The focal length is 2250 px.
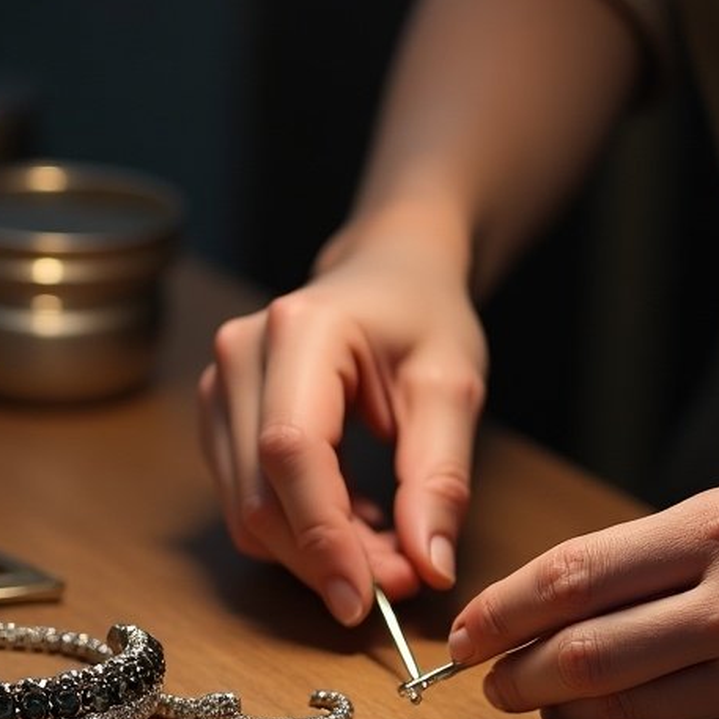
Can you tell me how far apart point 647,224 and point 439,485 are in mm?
1555

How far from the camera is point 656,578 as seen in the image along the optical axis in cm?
83

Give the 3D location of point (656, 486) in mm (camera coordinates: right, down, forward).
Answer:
(208, 89, 1577)

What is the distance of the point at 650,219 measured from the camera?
2496 millimetres

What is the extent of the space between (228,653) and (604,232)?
165cm

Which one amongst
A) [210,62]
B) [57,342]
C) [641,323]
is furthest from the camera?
[210,62]

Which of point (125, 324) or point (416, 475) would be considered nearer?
point (416, 475)

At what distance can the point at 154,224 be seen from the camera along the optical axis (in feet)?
4.11

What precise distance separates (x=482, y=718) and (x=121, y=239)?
0.43 meters

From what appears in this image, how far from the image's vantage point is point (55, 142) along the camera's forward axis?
2.93 metres

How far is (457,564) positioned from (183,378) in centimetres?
31

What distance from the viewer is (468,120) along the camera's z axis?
1228mm

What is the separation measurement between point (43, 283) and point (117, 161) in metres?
1.79

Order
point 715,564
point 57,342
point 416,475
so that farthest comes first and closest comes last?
point 57,342
point 416,475
point 715,564

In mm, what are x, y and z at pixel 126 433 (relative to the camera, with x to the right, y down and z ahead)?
(-125, 40, 1201)

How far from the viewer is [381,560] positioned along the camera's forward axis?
0.98m

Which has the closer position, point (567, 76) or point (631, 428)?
point (567, 76)

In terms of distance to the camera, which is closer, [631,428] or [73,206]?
[73,206]

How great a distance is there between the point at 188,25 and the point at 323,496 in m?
2.09

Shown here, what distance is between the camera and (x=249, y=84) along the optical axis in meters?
2.99

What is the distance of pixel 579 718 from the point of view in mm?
853

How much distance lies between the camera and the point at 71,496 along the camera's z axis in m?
1.10

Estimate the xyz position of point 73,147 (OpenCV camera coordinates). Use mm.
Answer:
(-373, -277, 2943)
